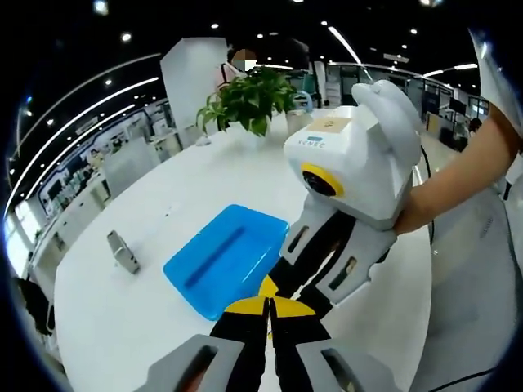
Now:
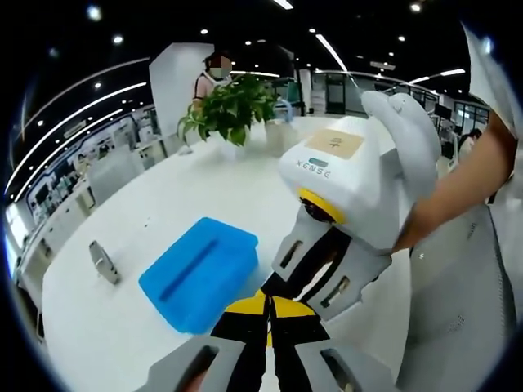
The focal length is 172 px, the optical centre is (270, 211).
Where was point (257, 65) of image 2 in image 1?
[269, 58]
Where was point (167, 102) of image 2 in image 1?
[181, 96]
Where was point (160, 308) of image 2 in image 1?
[186, 295]
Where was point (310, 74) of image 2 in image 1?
[324, 66]
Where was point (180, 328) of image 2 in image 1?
[207, 315]
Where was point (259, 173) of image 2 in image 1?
[281, 163]
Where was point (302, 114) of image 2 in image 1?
[319, 106]
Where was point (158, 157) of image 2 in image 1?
[174, 150]
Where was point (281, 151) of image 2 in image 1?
hidden
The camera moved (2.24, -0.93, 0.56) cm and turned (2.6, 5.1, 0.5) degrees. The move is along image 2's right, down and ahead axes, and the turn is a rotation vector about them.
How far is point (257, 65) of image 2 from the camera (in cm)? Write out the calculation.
Match in image 1: (269, 58)
Lens distortion: too large to triangulate
Depth ~ 344.7 cm
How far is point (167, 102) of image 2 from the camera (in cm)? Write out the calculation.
Match in image 1: (181, 96)
Lens distortion: too large to triangulate
Depth ~ 250.5 cm
